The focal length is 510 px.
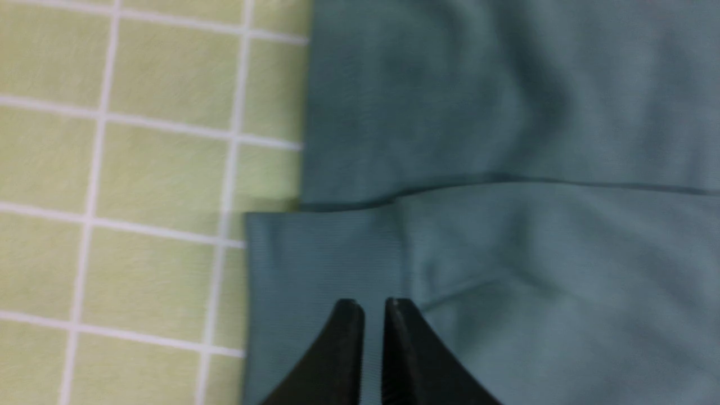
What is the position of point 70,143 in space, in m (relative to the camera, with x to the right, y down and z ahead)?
(-0.108, -0.024, 0.189)

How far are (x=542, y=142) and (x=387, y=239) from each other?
2.74 inches

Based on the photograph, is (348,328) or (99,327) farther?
(99,327)

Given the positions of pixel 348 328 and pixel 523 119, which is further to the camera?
pixel 523 119

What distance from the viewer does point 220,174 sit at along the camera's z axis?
0.19 meters

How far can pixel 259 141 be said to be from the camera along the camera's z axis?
19.1cm

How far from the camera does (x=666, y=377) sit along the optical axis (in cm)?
19.4

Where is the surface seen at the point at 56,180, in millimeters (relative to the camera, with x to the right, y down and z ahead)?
(-113, -11, 188)

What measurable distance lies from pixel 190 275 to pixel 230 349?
0.03 metres

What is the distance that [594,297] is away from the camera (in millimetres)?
193

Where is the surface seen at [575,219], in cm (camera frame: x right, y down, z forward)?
(8.1, 0.4, 19.4)

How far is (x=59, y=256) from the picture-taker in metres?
0.19

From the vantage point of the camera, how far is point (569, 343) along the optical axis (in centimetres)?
19.3

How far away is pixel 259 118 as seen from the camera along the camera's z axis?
19.1 centimetres

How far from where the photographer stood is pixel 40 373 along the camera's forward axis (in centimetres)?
18.7

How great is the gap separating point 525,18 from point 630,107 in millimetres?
53

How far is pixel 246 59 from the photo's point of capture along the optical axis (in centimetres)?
19.2

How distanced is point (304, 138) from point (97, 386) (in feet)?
0.39

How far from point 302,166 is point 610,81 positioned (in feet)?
0.40

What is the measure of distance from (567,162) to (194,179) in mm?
141

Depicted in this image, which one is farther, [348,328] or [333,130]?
[333,130]
